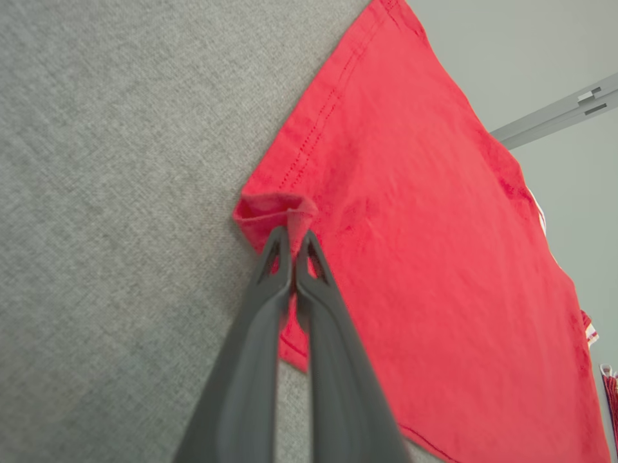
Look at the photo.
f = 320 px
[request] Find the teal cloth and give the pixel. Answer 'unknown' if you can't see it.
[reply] unknown
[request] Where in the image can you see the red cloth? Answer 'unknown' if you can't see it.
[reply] column 418, row 226
